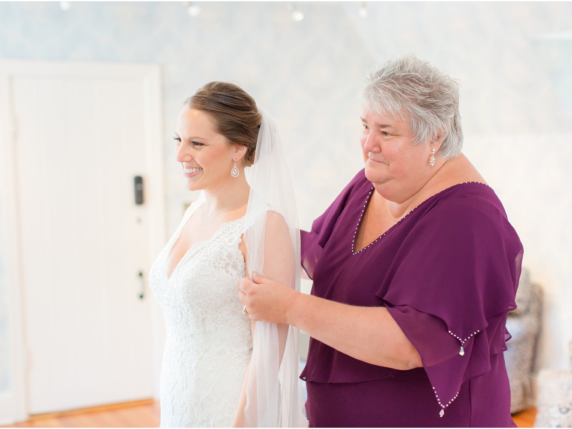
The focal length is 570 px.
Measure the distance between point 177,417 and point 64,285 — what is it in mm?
2673

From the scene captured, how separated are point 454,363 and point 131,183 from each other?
10.7 feet

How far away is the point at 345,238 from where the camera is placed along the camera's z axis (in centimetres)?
163

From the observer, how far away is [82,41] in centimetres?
391

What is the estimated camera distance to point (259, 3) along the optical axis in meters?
4.27

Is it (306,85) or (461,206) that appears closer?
(461,206)

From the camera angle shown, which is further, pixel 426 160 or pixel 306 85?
pixel 306 85

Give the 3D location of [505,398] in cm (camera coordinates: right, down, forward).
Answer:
(58, 48, 152)

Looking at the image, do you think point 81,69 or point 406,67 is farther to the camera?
point 81,69

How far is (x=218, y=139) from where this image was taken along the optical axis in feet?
5.22

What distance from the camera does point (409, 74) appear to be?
1.37 m

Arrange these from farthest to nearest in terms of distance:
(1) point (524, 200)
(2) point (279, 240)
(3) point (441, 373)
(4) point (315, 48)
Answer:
(4) point (315, 48)
(1) point (524, 200)
(2) point (279, 240)
(3) point (441, 373)

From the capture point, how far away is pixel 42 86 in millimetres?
3891

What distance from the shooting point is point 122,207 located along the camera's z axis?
4.12 meters

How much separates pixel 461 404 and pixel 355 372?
0.27 m

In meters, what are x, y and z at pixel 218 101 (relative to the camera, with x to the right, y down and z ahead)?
(-0.19, -0.31, 1.58)

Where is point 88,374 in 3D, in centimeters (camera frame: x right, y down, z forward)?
(-144, 116, 415)

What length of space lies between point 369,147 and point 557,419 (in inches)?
99.9

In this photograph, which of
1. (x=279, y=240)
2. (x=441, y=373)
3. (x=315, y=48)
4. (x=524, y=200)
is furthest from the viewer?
(x=315, y=48)

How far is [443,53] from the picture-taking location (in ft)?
13.2

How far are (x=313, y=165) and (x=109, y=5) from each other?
1.90m

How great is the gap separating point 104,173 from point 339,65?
201 centimetres

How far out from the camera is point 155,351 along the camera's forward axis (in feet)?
14.0
